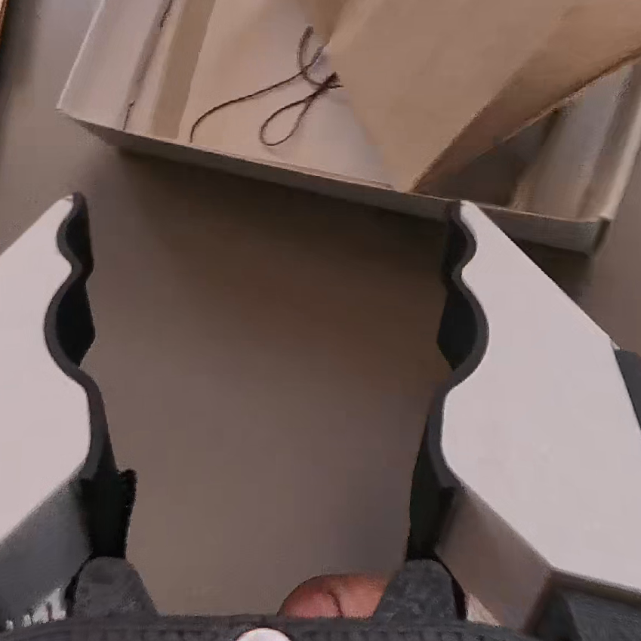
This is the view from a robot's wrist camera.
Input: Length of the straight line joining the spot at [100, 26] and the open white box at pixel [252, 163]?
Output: Just about 0.091 m.
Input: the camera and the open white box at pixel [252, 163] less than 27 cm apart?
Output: yes
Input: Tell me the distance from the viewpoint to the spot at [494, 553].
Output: 0.071 m from the camera.
